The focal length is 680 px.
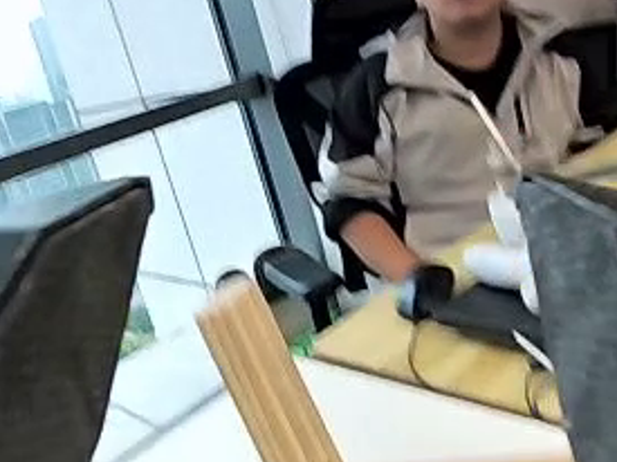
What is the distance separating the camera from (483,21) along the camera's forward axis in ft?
3.690

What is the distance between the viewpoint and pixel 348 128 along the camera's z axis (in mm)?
1187

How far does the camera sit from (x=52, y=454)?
7.6 centimetres

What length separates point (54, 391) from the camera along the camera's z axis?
2.97 inches

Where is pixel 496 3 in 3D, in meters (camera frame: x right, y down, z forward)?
(0.321, -0.387, 1.110)

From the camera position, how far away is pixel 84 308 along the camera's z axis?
0.266 ft

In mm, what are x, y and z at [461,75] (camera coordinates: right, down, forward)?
(267, -273, 1157)

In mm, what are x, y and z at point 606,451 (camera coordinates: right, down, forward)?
(32, 23, 75)

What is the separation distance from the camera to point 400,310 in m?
0.743

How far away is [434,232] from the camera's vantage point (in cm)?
118.8

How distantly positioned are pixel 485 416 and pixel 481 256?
20.5 cm

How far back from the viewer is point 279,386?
1.002 ft

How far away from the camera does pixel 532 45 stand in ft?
3.758

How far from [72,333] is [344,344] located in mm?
664
